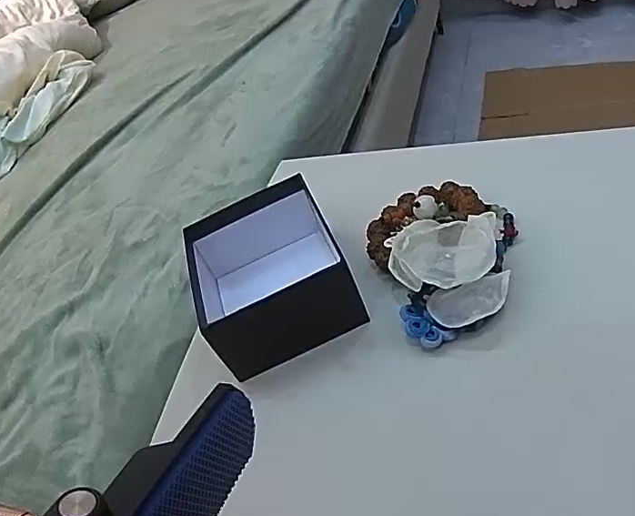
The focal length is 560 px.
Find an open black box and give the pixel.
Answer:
(272, 278)

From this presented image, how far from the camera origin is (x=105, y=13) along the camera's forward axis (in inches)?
67.63

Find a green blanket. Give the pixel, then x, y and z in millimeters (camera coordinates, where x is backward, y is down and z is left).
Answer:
[126,156], at (-745, -133, 272)

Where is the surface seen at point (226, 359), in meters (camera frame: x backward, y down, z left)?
(-0.375, 0.068, 0.063)

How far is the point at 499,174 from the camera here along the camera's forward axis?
453 millimetres

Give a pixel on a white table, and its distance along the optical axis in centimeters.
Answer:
[562,419], 28.3 centimeters

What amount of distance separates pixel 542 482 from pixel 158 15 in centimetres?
147.3

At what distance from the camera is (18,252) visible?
67.3 cm

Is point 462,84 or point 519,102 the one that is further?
point 462,84

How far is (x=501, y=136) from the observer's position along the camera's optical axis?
4.069 feet

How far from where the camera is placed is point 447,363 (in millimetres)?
342

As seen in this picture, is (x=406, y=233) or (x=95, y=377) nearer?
(x=406, y=233)

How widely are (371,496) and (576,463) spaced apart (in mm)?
115

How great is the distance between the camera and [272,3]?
1063 mm

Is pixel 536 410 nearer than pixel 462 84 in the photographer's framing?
Yes

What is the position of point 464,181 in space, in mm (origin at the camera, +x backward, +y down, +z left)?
(-463, -65, -124)

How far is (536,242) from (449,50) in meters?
1.434

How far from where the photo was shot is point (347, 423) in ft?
1.111

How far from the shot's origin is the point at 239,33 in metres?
0.983

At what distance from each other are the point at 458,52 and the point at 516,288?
1456 mm
